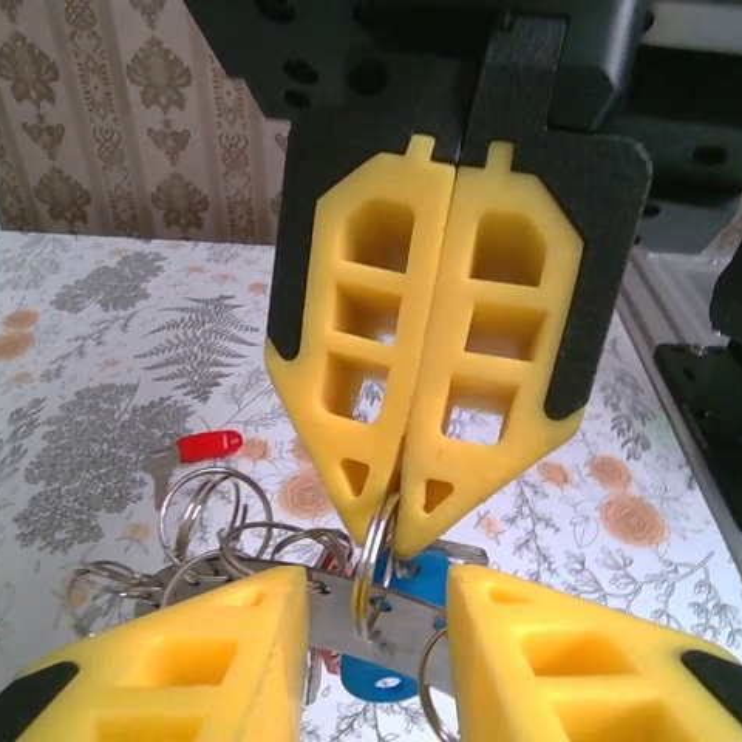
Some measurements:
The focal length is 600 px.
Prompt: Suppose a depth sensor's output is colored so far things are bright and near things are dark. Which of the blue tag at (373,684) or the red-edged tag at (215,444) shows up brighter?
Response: The red-edged tag.

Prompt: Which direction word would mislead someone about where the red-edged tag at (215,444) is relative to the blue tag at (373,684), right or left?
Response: Right.

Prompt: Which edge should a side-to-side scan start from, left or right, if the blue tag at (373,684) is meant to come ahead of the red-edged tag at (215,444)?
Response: Right.

